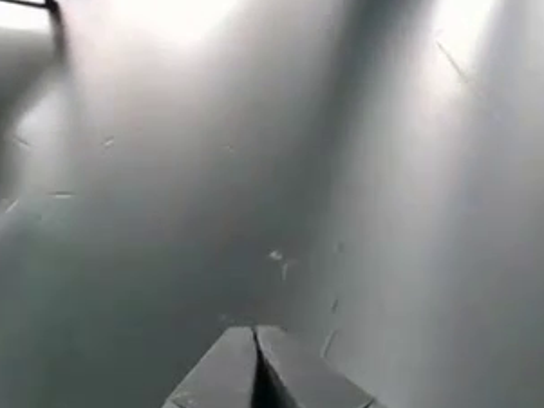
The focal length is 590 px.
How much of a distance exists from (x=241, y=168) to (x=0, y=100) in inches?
5.04

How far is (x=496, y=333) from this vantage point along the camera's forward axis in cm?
18.6

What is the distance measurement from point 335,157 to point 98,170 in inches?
3.84

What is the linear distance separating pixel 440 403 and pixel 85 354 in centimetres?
10.6

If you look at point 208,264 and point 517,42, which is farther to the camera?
point 517,42

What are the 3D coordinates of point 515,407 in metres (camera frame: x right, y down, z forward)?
(0.068, 0.057, 0.168)

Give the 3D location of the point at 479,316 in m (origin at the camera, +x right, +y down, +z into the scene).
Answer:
(0.065, 0.036, 0.191)

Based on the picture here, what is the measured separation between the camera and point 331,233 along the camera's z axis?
0.705ft

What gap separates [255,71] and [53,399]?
19.0cm

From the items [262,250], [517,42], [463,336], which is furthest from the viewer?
[517,42]

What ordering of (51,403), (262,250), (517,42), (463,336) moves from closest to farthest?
(51,403) → (463,336) → (262,250) → (517,42)

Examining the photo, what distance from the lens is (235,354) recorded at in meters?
0.089

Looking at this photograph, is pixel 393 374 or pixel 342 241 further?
pixel 342 241

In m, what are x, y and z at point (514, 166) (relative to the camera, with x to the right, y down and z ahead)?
(0.095, -0.014, 0.246)

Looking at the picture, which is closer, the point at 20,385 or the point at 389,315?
the point at 20,385

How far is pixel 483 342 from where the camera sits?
0.603ft

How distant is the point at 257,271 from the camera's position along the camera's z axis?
201 mm

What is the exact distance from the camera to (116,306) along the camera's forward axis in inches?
7.38

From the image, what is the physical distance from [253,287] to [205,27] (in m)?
0.185

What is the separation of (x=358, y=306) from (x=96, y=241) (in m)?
0.095

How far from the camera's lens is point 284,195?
22.9cm

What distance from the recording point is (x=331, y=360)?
0.578ft

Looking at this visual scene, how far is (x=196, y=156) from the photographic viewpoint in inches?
9.67
